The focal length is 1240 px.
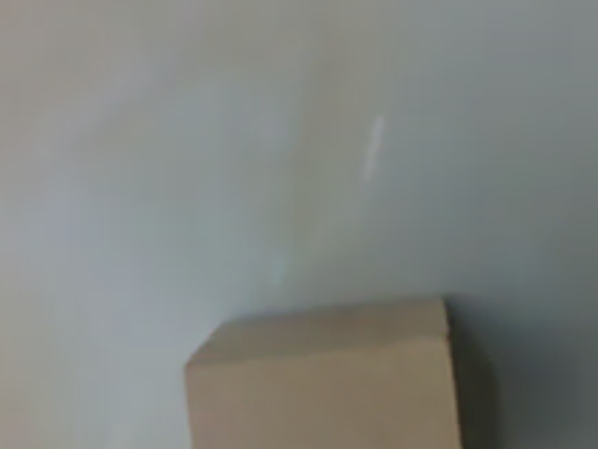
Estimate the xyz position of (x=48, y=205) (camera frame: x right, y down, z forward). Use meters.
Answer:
(-0.065, -0.005, 0.331)

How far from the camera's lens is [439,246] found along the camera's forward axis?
0.324 m

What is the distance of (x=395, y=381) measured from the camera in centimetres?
26.8

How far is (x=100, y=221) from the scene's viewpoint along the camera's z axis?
1.084 ft

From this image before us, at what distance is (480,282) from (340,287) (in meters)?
0.037

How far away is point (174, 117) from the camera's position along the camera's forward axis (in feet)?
1.072

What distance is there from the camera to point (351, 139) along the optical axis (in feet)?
1.063

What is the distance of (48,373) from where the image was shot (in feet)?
1.098

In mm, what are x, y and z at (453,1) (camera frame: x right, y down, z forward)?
(40, -57, 319)

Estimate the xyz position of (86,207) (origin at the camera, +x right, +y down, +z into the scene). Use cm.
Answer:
(-5.5, -0.4, 33.0)

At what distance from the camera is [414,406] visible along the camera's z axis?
268 mm

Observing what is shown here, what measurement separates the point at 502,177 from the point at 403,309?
0.044m

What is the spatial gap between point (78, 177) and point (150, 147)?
20 millimetres

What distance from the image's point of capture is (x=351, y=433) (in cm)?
26.9

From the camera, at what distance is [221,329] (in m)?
0.321

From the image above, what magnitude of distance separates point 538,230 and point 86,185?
0.118 meters

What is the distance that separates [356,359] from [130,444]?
9.2 cm

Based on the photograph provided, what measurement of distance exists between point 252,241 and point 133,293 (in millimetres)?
34
